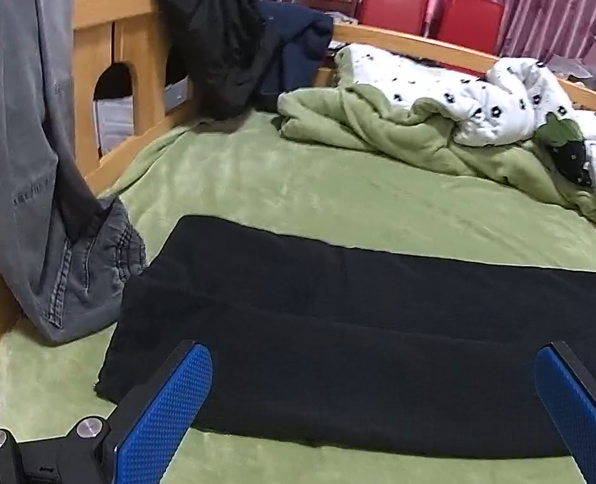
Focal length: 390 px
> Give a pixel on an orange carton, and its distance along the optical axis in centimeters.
I can't spot any orange carton.
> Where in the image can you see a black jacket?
[215, 35]
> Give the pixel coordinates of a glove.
I can't answer that: there isn't a glove in the photo.
